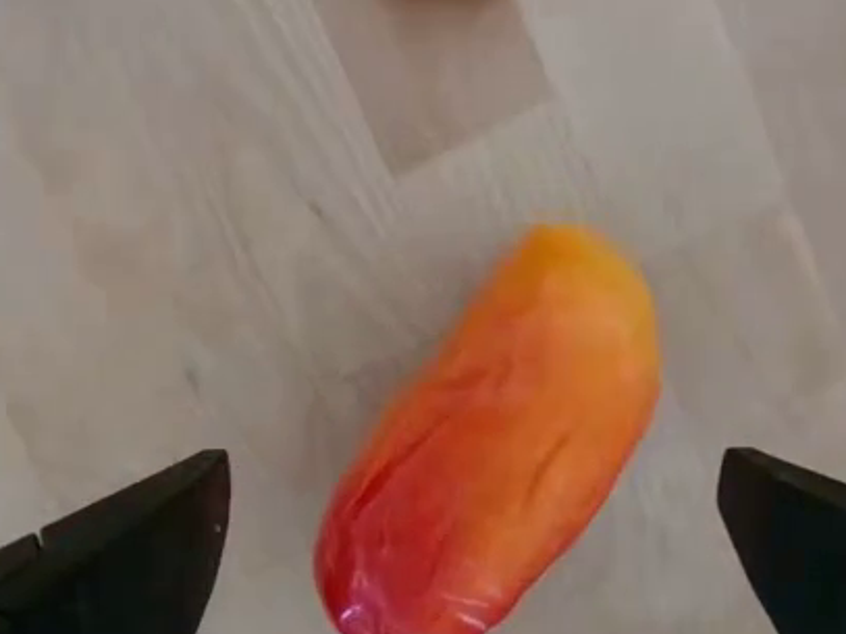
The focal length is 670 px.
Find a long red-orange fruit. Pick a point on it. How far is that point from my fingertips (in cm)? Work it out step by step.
Where the fingertips would meet: at (473, 475), depth ≈ 10.9 cm
Long red-orange fruit: at (495, 445), depth ≈ 14.5 cm
Forward = object depth − fingertip depth = 14.5 − 10.9 = 3.6 cm
Right of the fingertips ≈ 0.8 cm
Down from the fingertips ≈ 0.0 cm
Total distance = √(forward² + right² + down²) = √(3.6² + 0.8² + 0.0²) = 3.7 cm
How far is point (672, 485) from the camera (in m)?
0.195
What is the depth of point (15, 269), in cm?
20.0
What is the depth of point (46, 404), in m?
0.209
